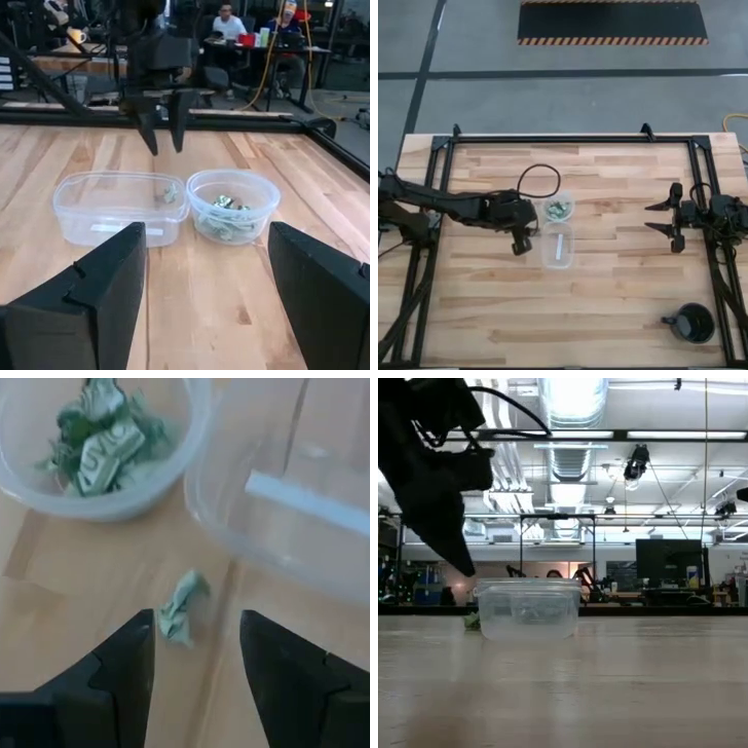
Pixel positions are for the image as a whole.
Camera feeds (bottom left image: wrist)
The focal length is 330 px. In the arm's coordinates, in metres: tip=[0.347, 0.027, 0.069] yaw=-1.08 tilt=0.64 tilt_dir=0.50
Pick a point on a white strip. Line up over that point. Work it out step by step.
White strip: pixel (320, 508)
Spot straight below the gripper: (188, 643)
Offset right in the image ≈ 0.089 m
Offset up in the image ≈ 0.088 m
Image right, in the arm's axes = (cos(yaw), sin(yaw)) = (cos(-1.08), sin(-1.08)) = (0.471, -0.882)
Image up, in the arm's axes = (-sin(yaw), cos(yaw)) = (0.882, 0.471)
Move = offset right * image right + offset up * image up = 0.089 * (0.471, -0.882) + 0.088 * (0.882, 0.471) = (0.120, -0.037) m
Goal = tip + move = (0.347, 0.027) + (0.120, -0.037) = (0.467, -0.010) m
Distance to move = sqrt(0.120^2 + (-0.037)^2) = 0.126 m
Lined up already (within 0.02 m)? 0.126 >= 0.02, so no
